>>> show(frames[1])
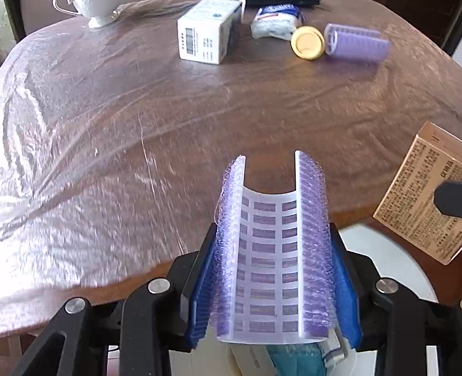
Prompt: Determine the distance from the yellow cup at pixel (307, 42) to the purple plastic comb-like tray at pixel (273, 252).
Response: I get 10.0 inches.

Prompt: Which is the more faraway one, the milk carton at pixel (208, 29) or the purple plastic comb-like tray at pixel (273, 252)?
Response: The farther one is the milk carton.

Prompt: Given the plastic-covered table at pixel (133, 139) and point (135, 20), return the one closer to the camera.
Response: The closer one is the plastic-covered table at pixel (133, 139).

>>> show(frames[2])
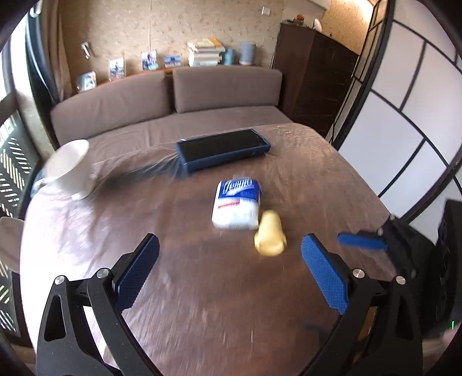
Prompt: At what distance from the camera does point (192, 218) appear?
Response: Depth: 8.4 inches.

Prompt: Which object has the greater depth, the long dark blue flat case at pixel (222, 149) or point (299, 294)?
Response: the long dark blue flat case at pixel (222, 149)

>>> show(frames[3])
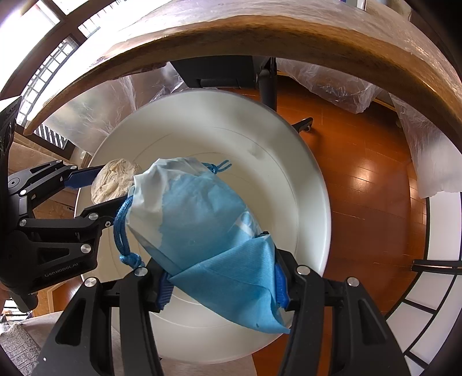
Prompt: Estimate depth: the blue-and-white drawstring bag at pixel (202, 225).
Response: Around 3.3 inches.

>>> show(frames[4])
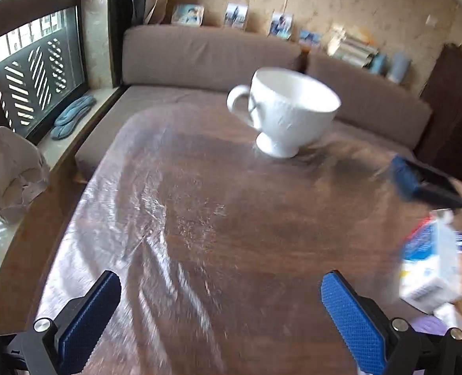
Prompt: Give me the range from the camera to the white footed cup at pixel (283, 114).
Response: 7.6 inches, roughly.

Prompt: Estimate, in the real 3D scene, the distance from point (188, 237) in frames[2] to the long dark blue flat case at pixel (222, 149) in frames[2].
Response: Around 5.7 inches, point to point.

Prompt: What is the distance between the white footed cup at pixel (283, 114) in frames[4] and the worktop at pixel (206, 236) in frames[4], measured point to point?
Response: Roughly 4.6 inches in a straight line.

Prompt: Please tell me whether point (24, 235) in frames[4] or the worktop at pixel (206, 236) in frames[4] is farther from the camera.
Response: The farther one is point (24, 235) in frames[4].

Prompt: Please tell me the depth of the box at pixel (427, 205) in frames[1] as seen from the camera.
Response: Its depth is about 4.9 inches.

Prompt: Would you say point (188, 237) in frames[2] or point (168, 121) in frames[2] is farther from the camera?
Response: Point (168, 121) in frames[2] is further.

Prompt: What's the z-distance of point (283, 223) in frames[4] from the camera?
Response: I'd estimate 7.3 inches.

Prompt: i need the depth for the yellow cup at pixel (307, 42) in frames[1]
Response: Looks like 10.5 inches.

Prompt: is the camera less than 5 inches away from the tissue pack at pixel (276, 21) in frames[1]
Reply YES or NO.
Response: NO

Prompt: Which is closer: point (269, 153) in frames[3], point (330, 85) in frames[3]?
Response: Pretty sure it's point (269, 153) in frames[3].

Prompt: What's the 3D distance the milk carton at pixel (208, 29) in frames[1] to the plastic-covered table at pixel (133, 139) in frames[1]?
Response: Approximately 4.9 inches.

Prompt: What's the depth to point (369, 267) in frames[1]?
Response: I'd say 3.3 inches.

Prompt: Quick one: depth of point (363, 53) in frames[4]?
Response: The camera is 44.7 inches from point (363, 53) in frames[4].

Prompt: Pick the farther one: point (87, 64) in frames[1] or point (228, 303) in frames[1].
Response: point (87, 64) in frames[1]

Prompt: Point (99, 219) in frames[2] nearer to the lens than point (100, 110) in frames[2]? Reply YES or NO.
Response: YES

